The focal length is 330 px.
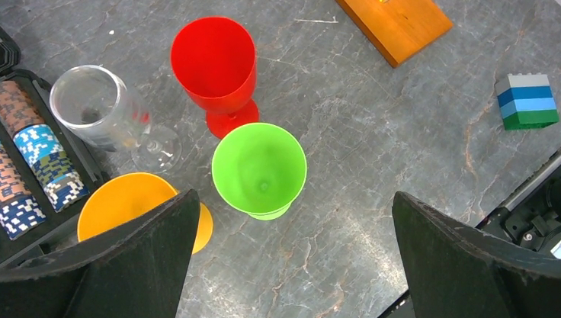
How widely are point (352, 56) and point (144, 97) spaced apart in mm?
314

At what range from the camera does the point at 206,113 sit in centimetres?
47.4

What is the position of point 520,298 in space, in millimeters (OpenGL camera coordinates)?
(47, -27, -61)

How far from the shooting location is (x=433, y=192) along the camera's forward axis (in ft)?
1.50

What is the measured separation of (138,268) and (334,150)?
0.39m

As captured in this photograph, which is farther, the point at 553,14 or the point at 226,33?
the point at 553,14

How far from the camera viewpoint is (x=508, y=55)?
51.1cm

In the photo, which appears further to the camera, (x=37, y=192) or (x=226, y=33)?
(x=37, y=192)

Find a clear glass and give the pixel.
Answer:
(99, 113)

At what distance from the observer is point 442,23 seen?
498 mm

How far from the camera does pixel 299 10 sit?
520 millimetres

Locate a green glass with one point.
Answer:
(258, 168)

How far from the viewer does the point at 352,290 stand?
1.395ft

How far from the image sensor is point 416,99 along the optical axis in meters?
0.49

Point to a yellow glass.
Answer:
(129, 208)

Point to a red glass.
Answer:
[216,62]

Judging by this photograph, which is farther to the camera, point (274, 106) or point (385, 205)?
point (274, 106)

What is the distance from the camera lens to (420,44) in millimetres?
488

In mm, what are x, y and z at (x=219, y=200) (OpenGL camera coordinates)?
(-82, -55, -450)

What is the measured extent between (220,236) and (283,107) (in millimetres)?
199
